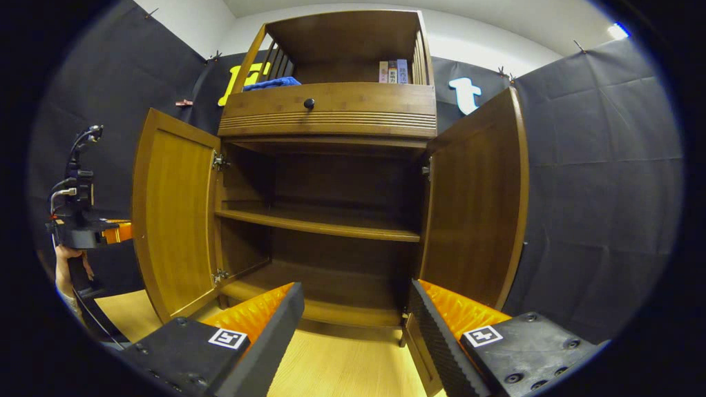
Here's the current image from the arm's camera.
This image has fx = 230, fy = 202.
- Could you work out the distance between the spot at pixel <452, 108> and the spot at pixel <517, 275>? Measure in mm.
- Somewhere around 1033mm.
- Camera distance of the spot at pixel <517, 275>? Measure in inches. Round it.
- Its depth is about 33in.
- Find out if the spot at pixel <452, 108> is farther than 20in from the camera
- yes
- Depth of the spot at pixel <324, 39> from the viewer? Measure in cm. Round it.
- About 67cm from the camera.
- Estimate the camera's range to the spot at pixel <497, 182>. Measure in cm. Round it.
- Approximately 20cm.
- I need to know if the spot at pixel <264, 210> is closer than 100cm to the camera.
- yes
